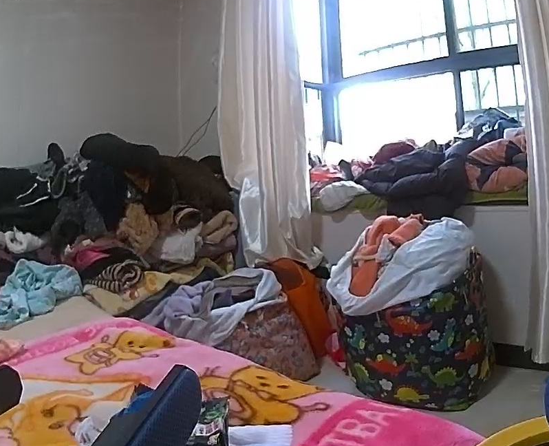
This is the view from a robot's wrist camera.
For this image, determine the depth of point x=470, y=246. Answer in m. Just the number. Answer: 1.21
Depth reading at point x=322, y=157 (m)? Just the number. Answer: 2.40
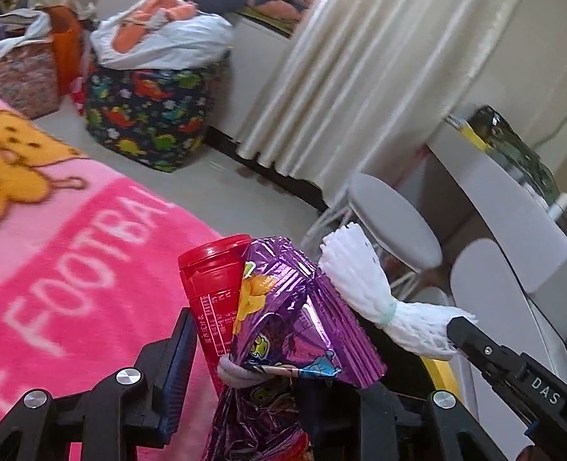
For this image, determine the depth of the crumpled purple foil snack wrapper seen at x=287, y=316. Answer in m. Just the number. Answer: 0.08
Depth reading at the red plastic container seen at x=209, y=286 (m)? Just the number. Answer: 0.11
